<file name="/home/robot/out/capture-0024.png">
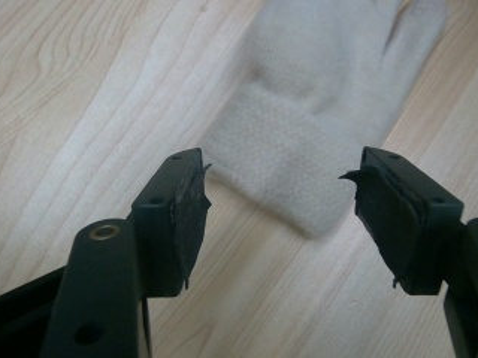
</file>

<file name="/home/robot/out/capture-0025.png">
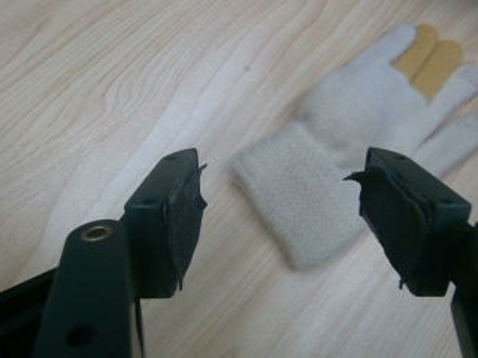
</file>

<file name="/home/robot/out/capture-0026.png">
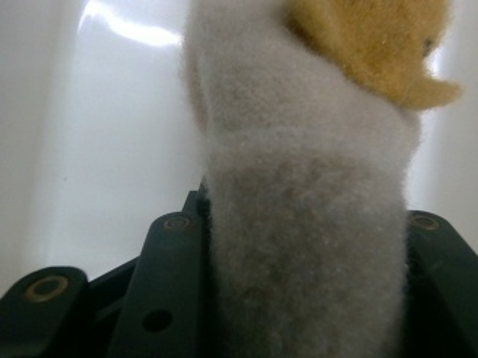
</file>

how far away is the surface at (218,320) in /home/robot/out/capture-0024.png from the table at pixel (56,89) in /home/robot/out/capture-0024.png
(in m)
0.145
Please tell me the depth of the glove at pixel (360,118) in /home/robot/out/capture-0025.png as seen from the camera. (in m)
0.182
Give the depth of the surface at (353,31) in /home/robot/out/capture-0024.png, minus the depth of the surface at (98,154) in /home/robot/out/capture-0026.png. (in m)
0.051
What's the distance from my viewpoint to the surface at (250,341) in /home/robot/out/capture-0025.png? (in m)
0.166
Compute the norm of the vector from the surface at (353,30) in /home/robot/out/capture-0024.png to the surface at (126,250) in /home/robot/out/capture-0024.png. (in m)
0.184
